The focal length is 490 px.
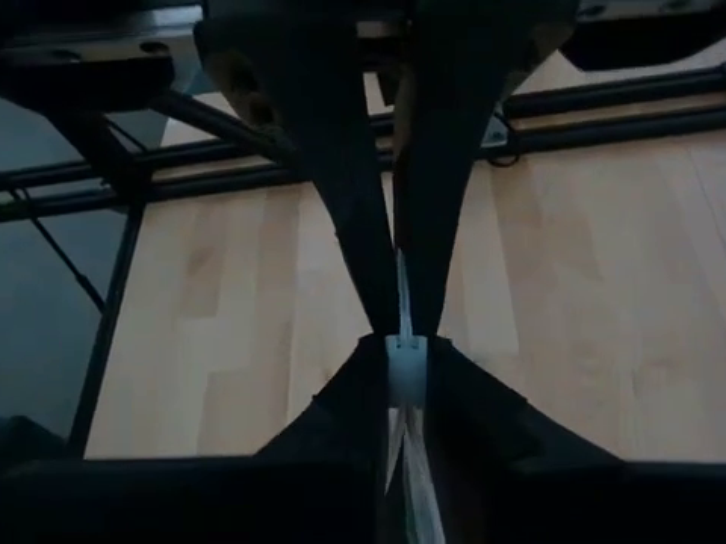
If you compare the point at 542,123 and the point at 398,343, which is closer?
the point at 398,343

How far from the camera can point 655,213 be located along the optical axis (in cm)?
48.6

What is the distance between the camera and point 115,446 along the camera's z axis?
47.1 centimetres

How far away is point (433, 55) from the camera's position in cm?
9.2

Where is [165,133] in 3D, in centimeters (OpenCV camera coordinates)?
(-26.7, -18.7, 65.6)

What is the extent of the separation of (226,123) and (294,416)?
306 mm

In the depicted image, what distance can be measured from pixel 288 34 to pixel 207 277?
19.37 inches

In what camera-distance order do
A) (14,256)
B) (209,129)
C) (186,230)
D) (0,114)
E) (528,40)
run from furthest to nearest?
(0,114) > (14,256) > (186,230) > (209,129) > (528,40)

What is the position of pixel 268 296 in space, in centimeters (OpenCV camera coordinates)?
(-10.1, 2.7, 52.1)

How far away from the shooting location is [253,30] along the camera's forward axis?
8.6 centimetres

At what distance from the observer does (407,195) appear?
0.326ft

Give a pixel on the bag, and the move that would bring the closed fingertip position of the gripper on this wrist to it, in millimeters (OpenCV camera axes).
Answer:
(406, 351), offset (0, -3, -10)

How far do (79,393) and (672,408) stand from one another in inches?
22.10

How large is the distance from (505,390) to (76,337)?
22.82 inches

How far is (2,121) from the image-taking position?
2.08 meters

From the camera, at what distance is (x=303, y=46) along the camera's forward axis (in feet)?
0.29

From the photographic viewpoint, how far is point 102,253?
0.59 metres

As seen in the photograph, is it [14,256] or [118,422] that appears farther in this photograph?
[14,256]
